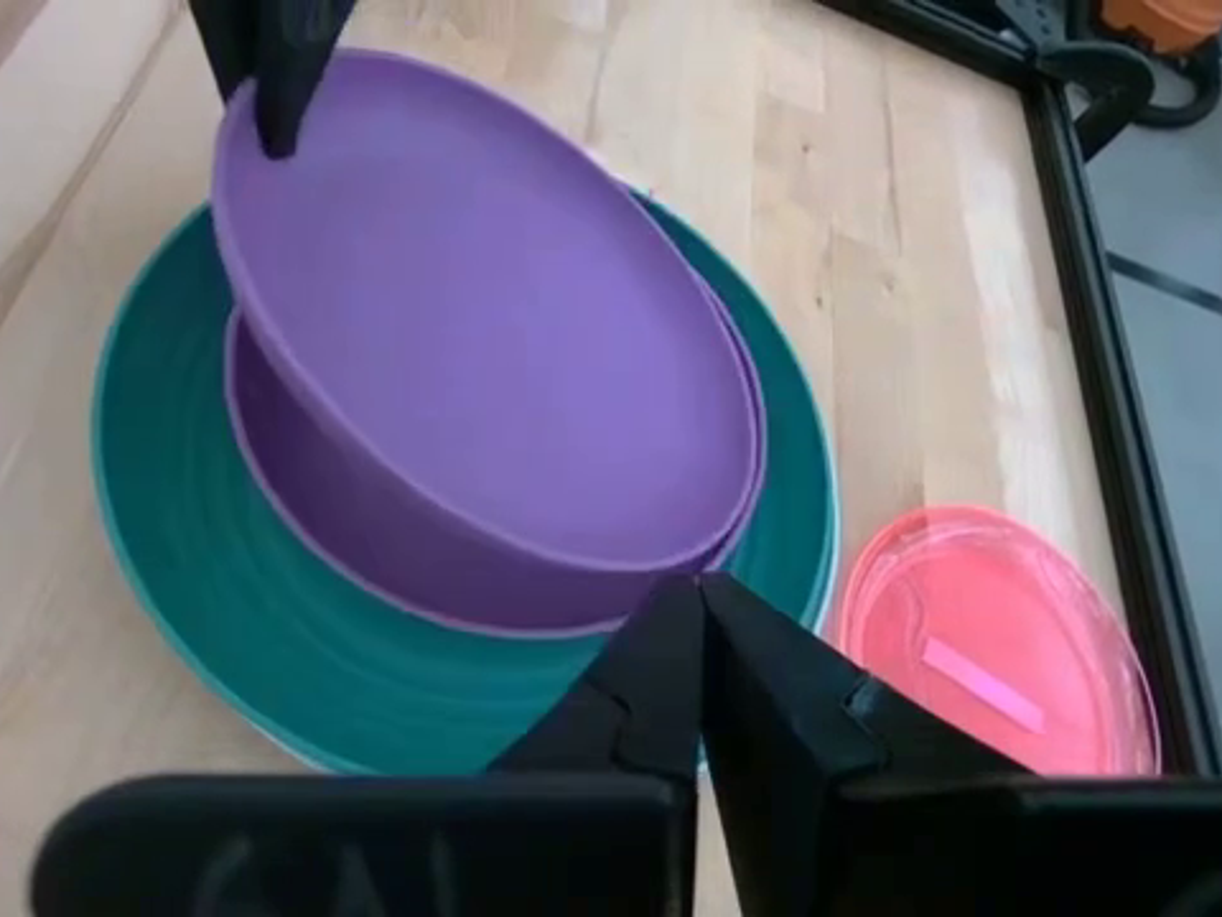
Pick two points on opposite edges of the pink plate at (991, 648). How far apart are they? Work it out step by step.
Actual size ≈ 15.4 cm
Opposite edges: (866, 545), (1154, 733)
Size in pixels = √((1154 − 866)² + (733 − 545)²) = 344 px
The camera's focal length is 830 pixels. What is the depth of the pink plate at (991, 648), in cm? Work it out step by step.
Distance from the camera = focal length × actual size ÷ size in pixels = 830 × 15.4 ÷ 344 = 37.2 cm
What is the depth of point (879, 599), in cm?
35.1
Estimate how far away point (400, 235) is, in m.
0.265
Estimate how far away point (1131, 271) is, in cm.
221.2
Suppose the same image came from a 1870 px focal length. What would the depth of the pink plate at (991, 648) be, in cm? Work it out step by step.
Distance from the camera = focal length × actual size ÷ size in pixels = 1870 × 15.4 ÷ 344 = 83.7 cm
